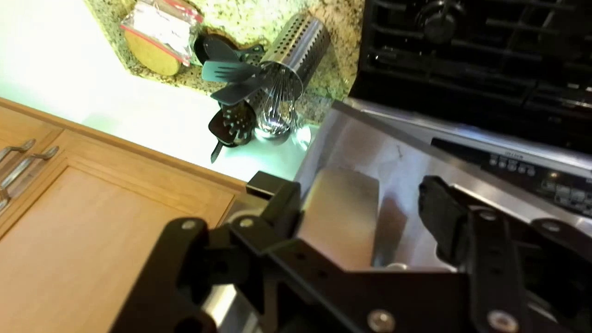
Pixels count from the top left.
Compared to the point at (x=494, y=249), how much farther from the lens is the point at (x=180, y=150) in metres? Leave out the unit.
0.892
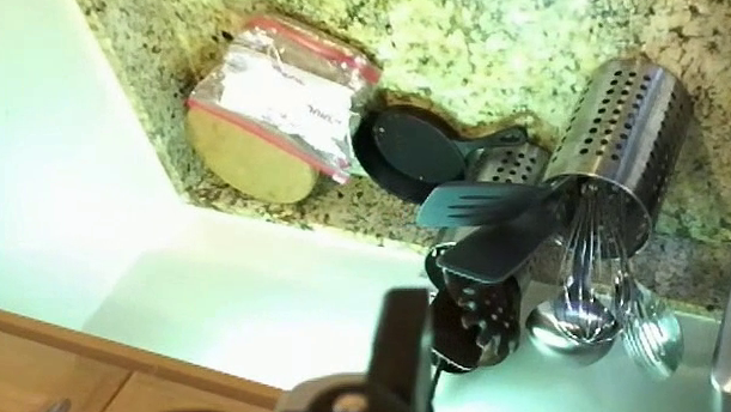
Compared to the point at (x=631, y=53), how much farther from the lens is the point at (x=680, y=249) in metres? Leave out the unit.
0.149
